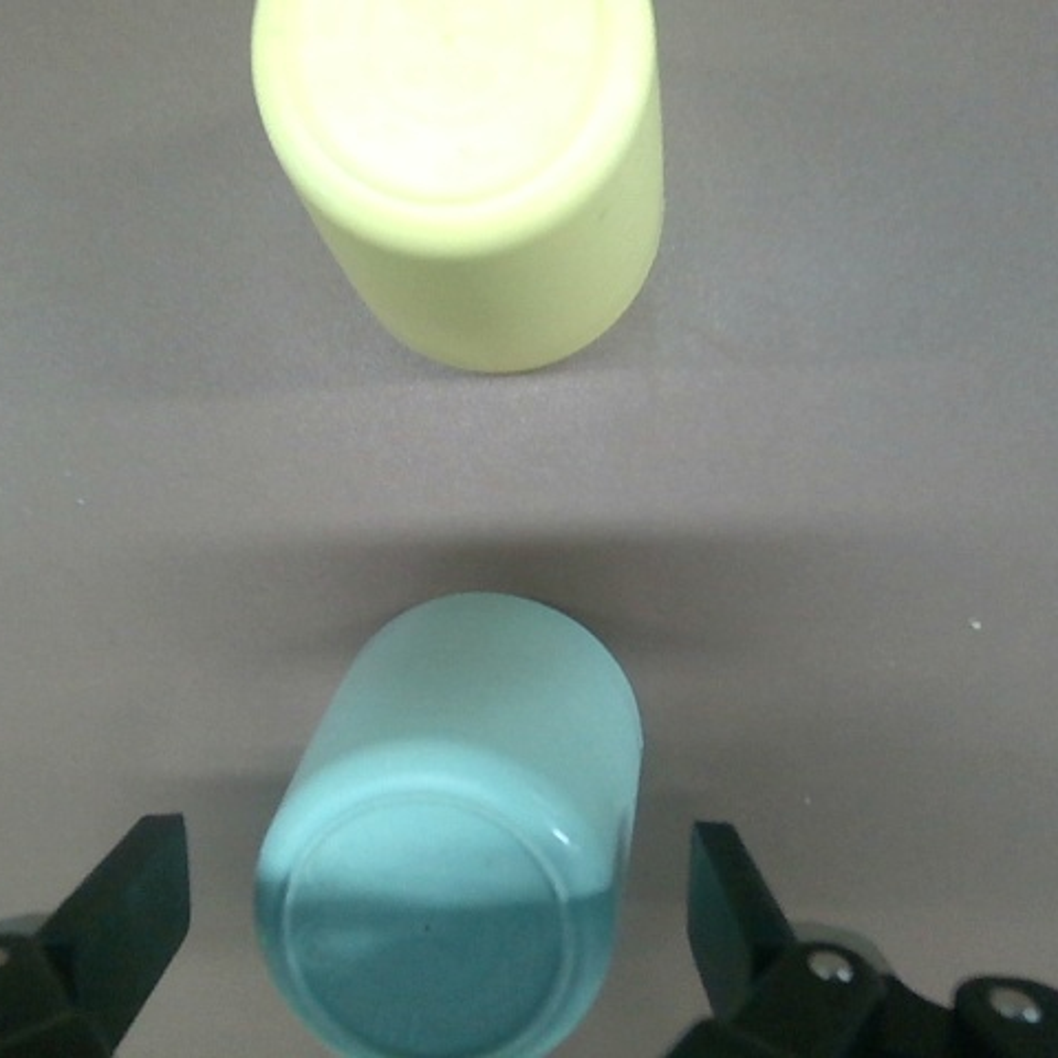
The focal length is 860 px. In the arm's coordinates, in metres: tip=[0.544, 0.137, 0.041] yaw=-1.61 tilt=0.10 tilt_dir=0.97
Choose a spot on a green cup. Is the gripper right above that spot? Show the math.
Green cup: at (455, 840)
Spot straight below the gripper: (447, 842)
Gap right in the picture ≈ 0.007 m
Gap up in the picture ≈ 0.018 m
Picture right, in the arm's axes = (cos(yaw), sin(yaw)) = (cos(-1.61), sin(-1.61)) = (-0.039, -0.999)
Picture up, in the arm's axes = (-sin(yaw), cos(yaw)) = (0.999, -0.039)
Move = gap right × picture right + gap up × picture up = 0.007 × (-0.039, -0.999) + 0.018 × (0.999, -0.039) = (0.018, -0.008) m
New position = tip + move = (0.544, 0.137) + (0.018, -0.008) = (0.562, 0.129) m
Distance to move = √(0.018² + (-0.008)²) = 0.01970 m
Lined up (within 0.02 m)? 0.01970 < 0.02, so yes
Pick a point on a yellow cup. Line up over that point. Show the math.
Yellow cup: at (468, 177)
Spot straight below the gripper: (447, 842)
Gap right in the picture ≈ 0.010 m
Gap up in the picture ≈ 0.111 m
Picture right, in the arm's axes = (cos(yaw), sin(yaw)) = (cos(-1.61), sin(-1.61)) = (-0.039, -0.999)
Picture up, in the arm's axes = (-sin(yaw), cos(yaw)) = (0.999, -0.039)
Move = gap right × picture right + gap up × picture up = 0.010 × (-0.039, -0.999) + 0.111 × (0.999, -0.039) = (0.110, -0.014) m
New position = tip + move = (0.544, 0.137) + (0.110, -0.014) = (0.654, 0.123) m
Distance to move = √(0.110² + (-0.014)²) = 0.111 m
Lined up before the move (within 0.02 m)? 0.111 ≥ 0.02, so no
